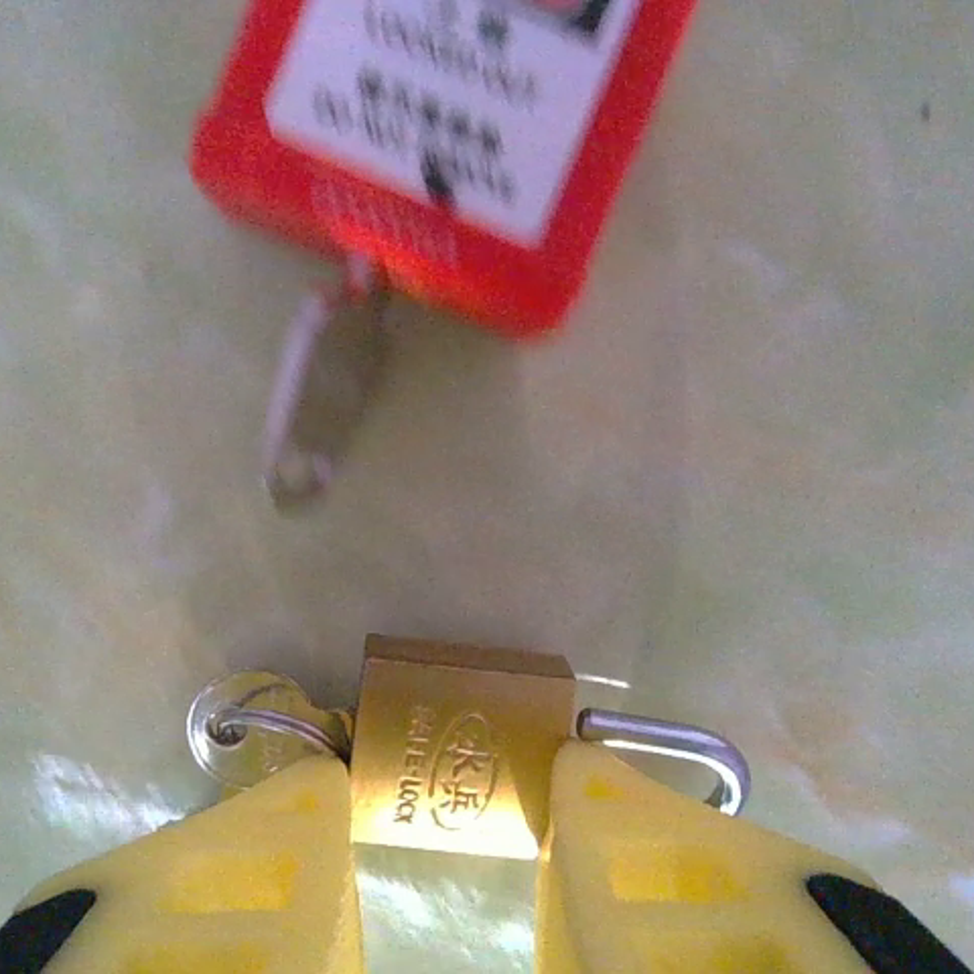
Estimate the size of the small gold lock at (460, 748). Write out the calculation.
Actual size: about 2.3 cm
Edge pixels: (450, 850), (471, 648)
Size in the image = sqrt((471 - 450)^2 + (850 - 648)^2) = 203 px
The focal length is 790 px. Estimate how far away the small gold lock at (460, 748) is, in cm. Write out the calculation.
Distance from the camera = focal length * actual size / size in the image = 790 * 2.3 / 203 = 9.0 cm
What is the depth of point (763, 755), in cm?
10.3
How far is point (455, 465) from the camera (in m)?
0.10
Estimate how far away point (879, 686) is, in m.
0.10
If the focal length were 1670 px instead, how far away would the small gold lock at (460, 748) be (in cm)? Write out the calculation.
Distance from the camera = focal length * actual size / size in the image = 1670 * 2.3 / 203 = 18.9 cm
